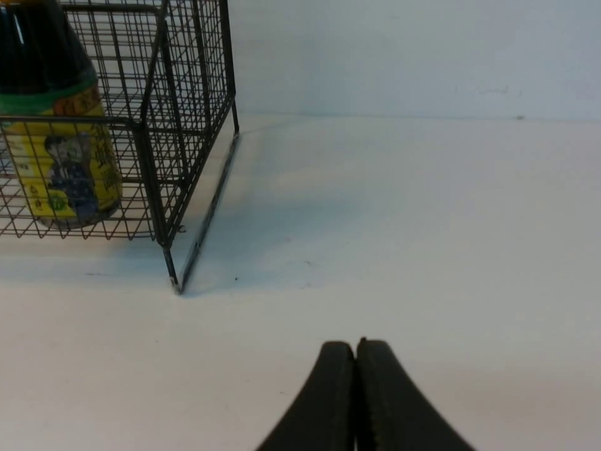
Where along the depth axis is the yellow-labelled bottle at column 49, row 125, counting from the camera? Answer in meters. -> 0.309
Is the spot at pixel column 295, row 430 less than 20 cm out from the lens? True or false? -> true
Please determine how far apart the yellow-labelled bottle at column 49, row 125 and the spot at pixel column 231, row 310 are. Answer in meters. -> 0.140
